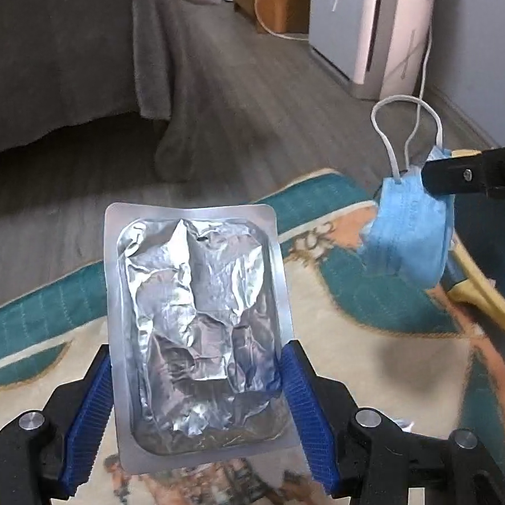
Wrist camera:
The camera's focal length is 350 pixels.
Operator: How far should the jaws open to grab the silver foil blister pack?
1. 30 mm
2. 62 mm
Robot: 2. 62 mm
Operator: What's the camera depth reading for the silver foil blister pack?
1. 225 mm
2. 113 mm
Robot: 2. 113 mm
